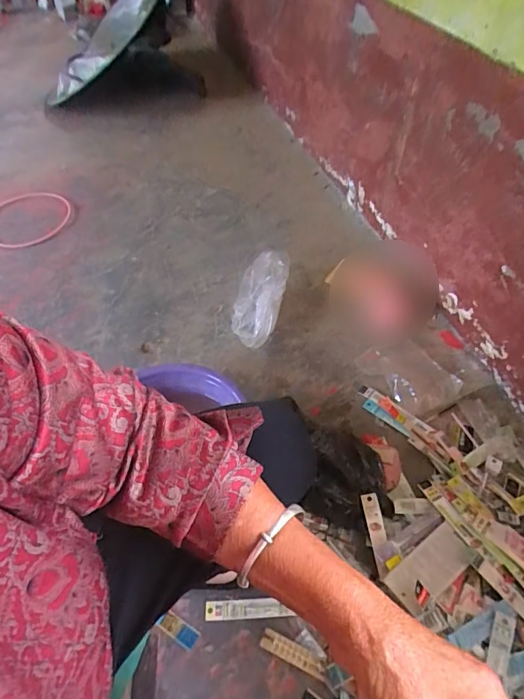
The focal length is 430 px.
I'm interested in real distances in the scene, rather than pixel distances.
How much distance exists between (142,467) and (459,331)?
0.903m

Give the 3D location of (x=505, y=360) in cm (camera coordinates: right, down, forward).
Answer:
(50.1, 2.2, 89.7)

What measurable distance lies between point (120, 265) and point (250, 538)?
3.280 ft

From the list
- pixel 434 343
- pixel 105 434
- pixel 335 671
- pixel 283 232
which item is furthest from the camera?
pixel 283 232

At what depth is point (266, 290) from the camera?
3.244 ft

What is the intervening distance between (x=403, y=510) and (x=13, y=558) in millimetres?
664

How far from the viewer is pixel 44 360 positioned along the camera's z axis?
23.9 centimetres

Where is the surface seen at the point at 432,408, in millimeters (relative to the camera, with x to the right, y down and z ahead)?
(350, 122, 894)

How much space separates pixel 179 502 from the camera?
29.0 cm

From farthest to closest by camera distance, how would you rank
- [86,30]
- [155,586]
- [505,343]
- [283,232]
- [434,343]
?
[86,30], [283,232], [434,343], [505,343], [155,586]

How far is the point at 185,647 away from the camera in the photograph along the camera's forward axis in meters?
0.638

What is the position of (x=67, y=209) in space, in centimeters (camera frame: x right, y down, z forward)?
(-55.9, -40.1, 124.7)

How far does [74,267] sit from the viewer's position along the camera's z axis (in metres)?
1.103

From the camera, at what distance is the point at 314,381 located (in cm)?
93.2

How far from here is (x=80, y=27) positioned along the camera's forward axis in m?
1.681

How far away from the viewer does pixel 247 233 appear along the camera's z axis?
1269 mm

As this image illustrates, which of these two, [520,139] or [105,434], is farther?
[520,139]

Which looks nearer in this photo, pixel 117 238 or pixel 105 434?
pixel 105 434

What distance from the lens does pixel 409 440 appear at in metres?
0.838

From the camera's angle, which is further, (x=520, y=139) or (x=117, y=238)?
(x=117, y=238)

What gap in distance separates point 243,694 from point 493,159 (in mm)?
1017

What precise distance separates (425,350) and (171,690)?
78.2 centimetres

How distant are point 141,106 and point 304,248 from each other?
83.3 centimetres
